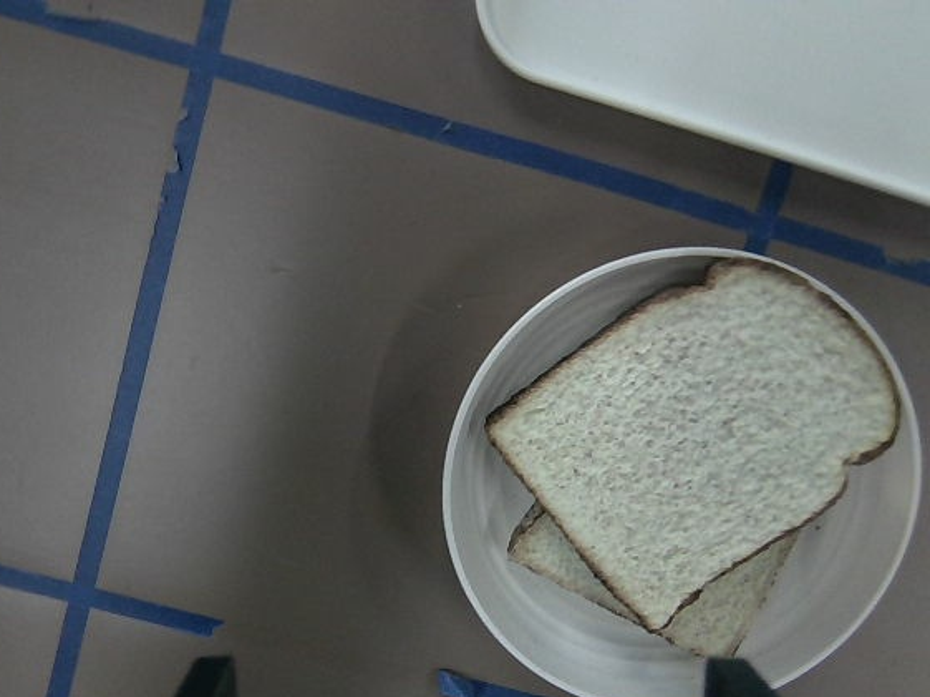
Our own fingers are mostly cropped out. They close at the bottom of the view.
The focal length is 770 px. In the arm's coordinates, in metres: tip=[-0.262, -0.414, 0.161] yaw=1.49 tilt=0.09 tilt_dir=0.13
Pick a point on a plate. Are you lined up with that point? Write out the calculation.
Plate: at (595, 656)
Going straight down, the gripper lands at: (425, 458)
Gap right in the image ~ 0.073 m
Gap up in the image ~ -0.086 m
Image right, in the arm's axes = (cos(yaw), sin(yaw)) = (cos(1.49), sin(1.49)) = (0.081, 0.997)
Image up, in the arm's axes = (-sin(yaw), cos(yaw)) = (-0.997, 0.081)
Move = gap right * image right + gap up * image up = 0.073 * (0.081, 0.997) + (-0.086) * (-0.997, 0.081) = (0.092, 0.066) m
Target = tip + move = (-0.262, -0.414) + (0.092, 0.066) = (-0.170, -0.348) m
Length of the move = sqrt(0.092**2 + 0.066**2) = 0.113 m
Lined up (within 0.02 m)? 0.113 >= 0.02, so no
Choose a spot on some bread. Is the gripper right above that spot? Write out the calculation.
Bread: at (703, 427)
Going straight down, the gripper lands at: (425, 458)
Gap right in the image ~ 0.108 m
Gap up in the image ~ 0.019 m
Image right, in the arm's axes = (cos(yaw), sin(yaw)) = (cos(1.49), sin(1.49)) = (0.081, 0.997)
Image up, in the arm's axes = (-sin(yaw), cos(yaw)) = (-0.997, 0.081)
Move = gap right * image right + gap up * image up = 0.108 * (0.081, 0.997) + 0.019 * (-0.997, 0.081) = (-0.010, 0.109) m
Target = tip + move = (-0.262, -0.414) + (-0.010, 0.109) = (-0.272, -0.305) m
Length of the move = sqrt((-0.010)**2 + 0.109**2) = 0.109 m
Lined up (within 0.02 m)? 0.109 >= 0.02, so no
